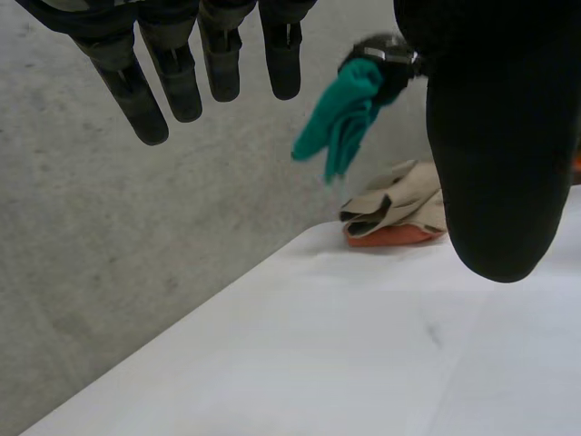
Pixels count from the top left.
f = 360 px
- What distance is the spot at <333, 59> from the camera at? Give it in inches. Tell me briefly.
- Looks like 45.7 inches.
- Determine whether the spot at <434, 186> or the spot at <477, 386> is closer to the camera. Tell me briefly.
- Going with the spot at <477, 386>.
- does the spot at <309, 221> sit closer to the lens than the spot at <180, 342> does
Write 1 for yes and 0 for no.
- 0
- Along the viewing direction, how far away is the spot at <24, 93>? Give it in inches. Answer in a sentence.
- The camera is 22.5 inches from the spot at <24, 93>.
